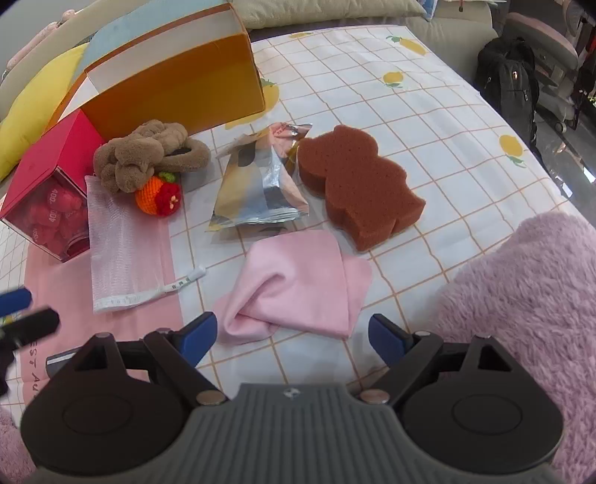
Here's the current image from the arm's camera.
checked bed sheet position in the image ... x=428, y=112
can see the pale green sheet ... No
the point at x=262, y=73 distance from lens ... 14.5 inches
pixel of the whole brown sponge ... x=357, y=186
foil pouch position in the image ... x=261, y=179
